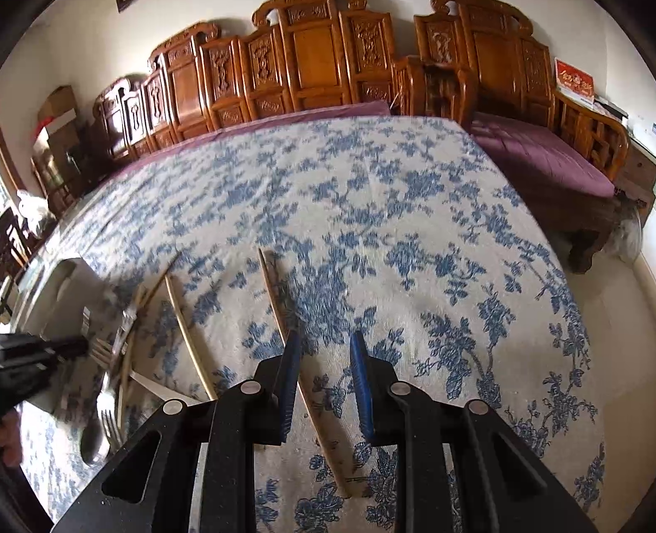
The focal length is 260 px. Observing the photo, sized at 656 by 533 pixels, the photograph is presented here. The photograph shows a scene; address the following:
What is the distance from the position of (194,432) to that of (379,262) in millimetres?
175

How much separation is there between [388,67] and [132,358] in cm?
122.0

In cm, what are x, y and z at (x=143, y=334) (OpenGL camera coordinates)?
(-17.1, -6.1, -18.8)

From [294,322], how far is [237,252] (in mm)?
104

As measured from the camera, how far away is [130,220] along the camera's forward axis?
35.4 centimetres

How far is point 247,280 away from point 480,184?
11.19 inches

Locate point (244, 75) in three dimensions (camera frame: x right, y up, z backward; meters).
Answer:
(-0.389, 0.910, -0.929)

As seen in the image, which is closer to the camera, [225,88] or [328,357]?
[328,357]

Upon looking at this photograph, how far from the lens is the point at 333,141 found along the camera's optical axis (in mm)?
397

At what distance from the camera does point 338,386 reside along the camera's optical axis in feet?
0.469

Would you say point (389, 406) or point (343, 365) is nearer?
point (389, 406)

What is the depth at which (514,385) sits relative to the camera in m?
0.119

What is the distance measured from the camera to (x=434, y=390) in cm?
13.1

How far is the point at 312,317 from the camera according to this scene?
0.179 metres

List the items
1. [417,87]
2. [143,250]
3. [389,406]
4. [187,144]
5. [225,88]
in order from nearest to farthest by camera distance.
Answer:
[389,406]
[143,250]
[417,87]
[225,88]
[187,144]

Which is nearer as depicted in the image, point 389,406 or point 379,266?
point 389,406

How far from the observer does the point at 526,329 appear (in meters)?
0.141

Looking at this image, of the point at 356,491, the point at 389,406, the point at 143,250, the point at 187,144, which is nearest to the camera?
the point at 389,406

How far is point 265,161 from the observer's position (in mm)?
380

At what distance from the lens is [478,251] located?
0.196 metres

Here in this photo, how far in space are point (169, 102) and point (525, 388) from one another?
1.692 meters

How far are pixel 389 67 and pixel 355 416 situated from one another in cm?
119.3

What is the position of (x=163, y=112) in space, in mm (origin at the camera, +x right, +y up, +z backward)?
(-938, 897, -1057)
